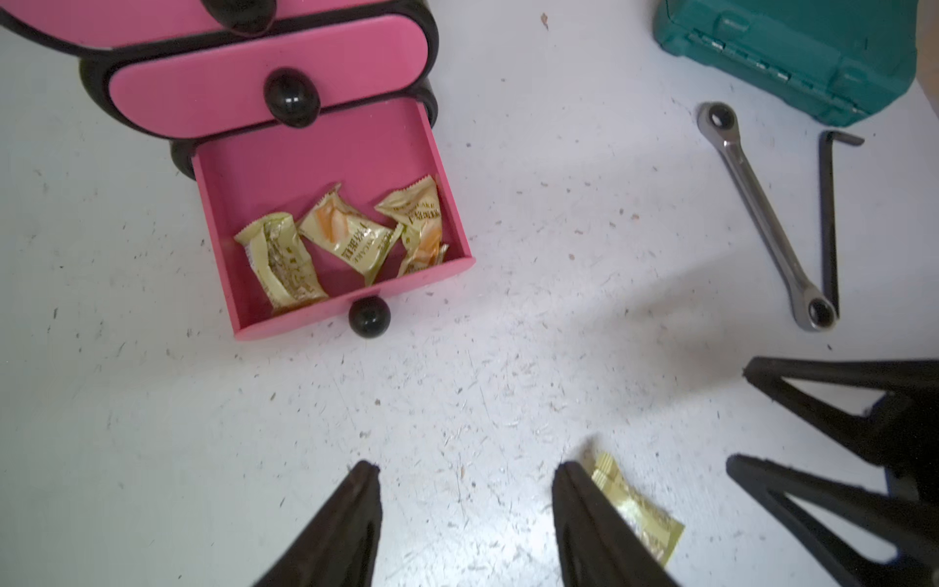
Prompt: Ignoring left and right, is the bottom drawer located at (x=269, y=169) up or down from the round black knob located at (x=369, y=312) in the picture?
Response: Up

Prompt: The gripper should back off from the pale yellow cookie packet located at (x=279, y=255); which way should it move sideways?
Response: Right

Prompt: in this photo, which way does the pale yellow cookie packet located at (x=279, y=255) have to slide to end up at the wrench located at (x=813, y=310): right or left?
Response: Right

